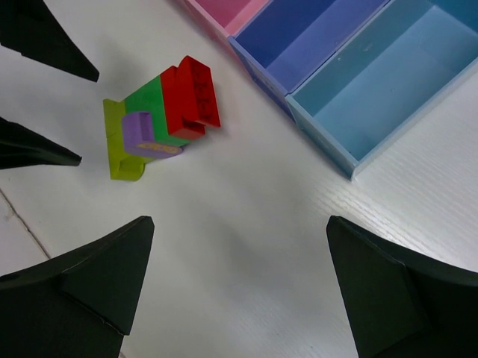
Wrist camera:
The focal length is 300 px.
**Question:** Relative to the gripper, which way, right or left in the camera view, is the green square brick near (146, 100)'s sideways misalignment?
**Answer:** Left.

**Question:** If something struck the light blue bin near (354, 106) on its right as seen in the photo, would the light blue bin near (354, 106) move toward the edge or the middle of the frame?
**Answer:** The middle.

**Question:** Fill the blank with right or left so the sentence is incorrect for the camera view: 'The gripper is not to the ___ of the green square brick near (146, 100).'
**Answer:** Right.

